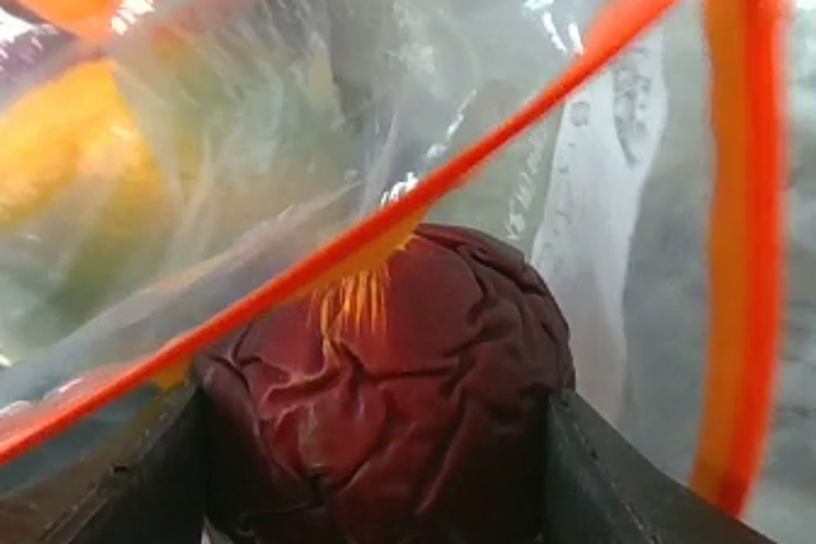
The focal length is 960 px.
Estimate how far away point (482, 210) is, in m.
0.231
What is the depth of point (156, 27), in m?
0.219
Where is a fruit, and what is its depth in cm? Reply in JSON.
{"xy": [380, 401], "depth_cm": 12.6}
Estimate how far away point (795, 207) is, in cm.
18.8
